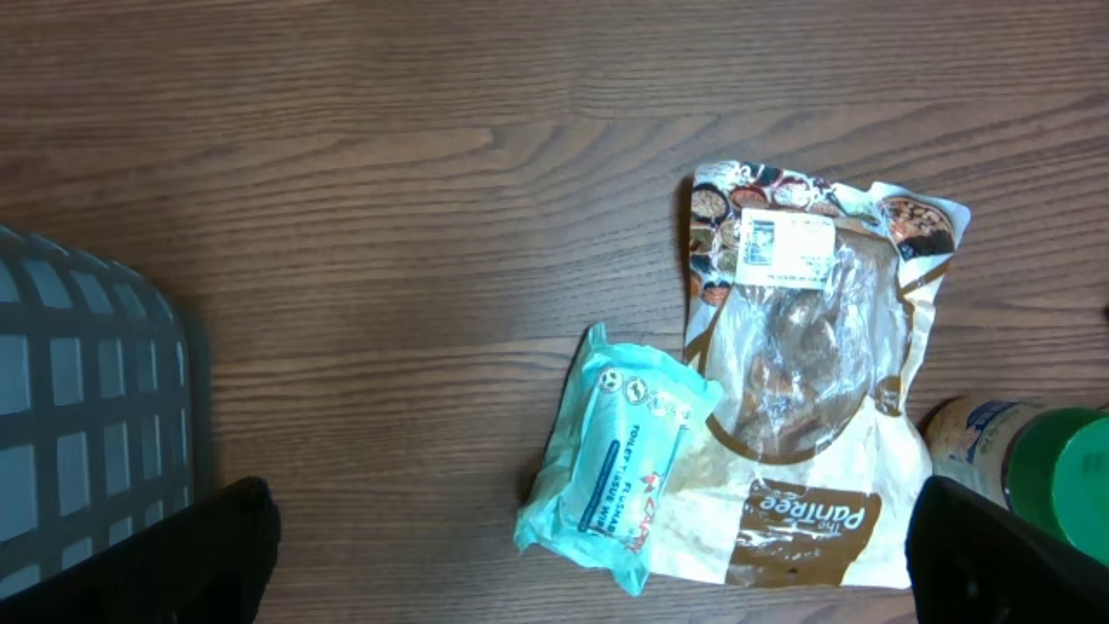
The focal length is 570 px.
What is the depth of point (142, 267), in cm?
31.2
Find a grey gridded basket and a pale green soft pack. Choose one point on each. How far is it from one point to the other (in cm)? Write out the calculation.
Grey gridded basket: pixel (97, 470), depth ≈ 20.2 cm
Pale green soft pack: pixel (633, 397), depth ≈ 29.2 cm
Gap in the image plane ≈ 20.7 cm
Depth gap = 29.2 − 20.2 = 9.0 cm
Straight-line distance = √(gap in the image plane² + depth gap²) = √(20.7² + 9.0²) = 22.6 cm
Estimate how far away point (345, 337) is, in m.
0.314
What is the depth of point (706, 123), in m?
0.326
